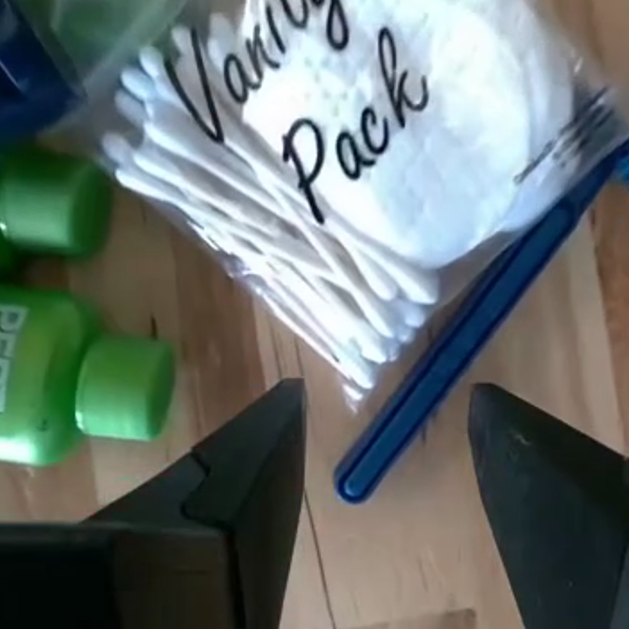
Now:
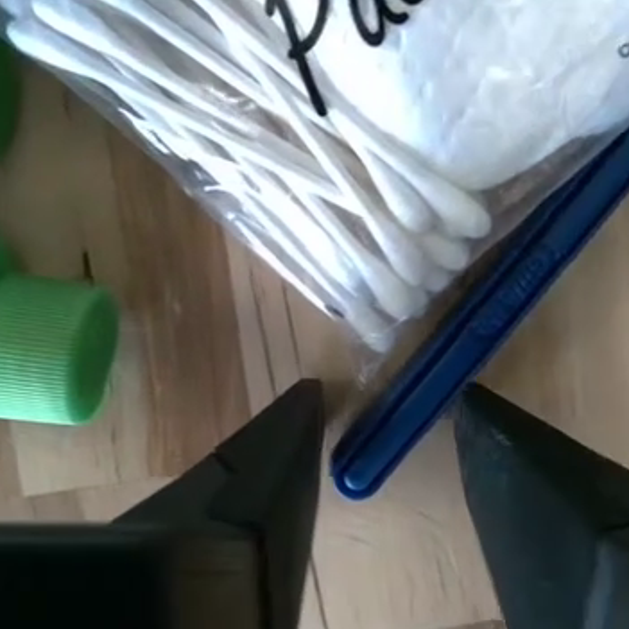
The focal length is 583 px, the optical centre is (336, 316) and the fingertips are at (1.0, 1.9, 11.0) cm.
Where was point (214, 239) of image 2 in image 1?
[245, 309]
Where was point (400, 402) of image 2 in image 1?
[385, 425]
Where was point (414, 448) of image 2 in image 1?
[397, 461]
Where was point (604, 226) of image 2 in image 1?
[527, 293]
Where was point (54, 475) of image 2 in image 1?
[122, 480]
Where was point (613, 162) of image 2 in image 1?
[528, 248]
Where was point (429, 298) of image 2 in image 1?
[399, 346]
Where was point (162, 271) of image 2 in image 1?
[207, 332]
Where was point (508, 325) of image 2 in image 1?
[461, 366]
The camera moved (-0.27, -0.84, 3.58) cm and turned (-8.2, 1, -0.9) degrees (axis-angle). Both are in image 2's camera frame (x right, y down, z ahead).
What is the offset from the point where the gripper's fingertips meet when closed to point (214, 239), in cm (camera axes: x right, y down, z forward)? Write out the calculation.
In image 1: (245, 309)
Lens distortion: small
Corrected for the turn = (245, 309) rotated by (8.2, -1, 0.9) degrees = (234, 223)
Parallax in x = 234 − 214 = 20 px
Pixels from centre = 234 − 336 = -102 px
Depth = (focal length × move right − pixels from centre × move ahead) ÷ parallax = (583 × (-0.27) − (-102) × 3.58) ÷ 20 = (-157.41 − (-365.16)) ÷ 20 = 207.75 ÷ 20 = 10.4 cm
Right of the camera = (x − centre x) × depth ÷ focal length = (214 − 336) × 10.4 ÷ 583 = -2.2 cm
Down from the camera = (y − centre y) × depth ÷ focal length = (239 − 316) × 10.4 ÷ 583 = -1.4 cm
Offset = (right, down, depth) − fingertips = (-2.2, -1.4, 10.4) − (1.0, 1.9, 11.0) = (-3.2, -3.3, -0.6) cm
Between the fingers? no
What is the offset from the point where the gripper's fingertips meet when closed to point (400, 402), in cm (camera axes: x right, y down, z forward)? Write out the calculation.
In image 1: (385, 425)
Lens distortion: small
Corrected for the turn = (385, 425) rotated by (8.2, -1, 0.9) degrees = (373, 341)
Parallax in y = 341 − 402 = -61 px
Pixels from centre = 341 − 316 = 25 px
Depth = (focal length × move down − pixels from centre × move ahead) ÷ parallax = (583 × (-0.84) − 25 × 3.58) ÷ (-61) = (-489.72 − 89.5) ÷ (-61) = -579.22 ÷ (-61) = 9.5 cm
Right of the camera = (x − centre x) × depth ÷ focal length = (400 − 336) × 9.5 ÷ 583 = 1.0 cm
Down from the camera = (y − centre y) × depth ÷ focal length = (402 − 316) × 9.5 ÷ 583 = 1.4 cm
Offset = (right, down, depth) − fingertips = (1.0, 1.4, 9.5) − (1.0, 1.9, 11.0) = (0.0, -0.5, -1.5) cm
Between the fingers? yes
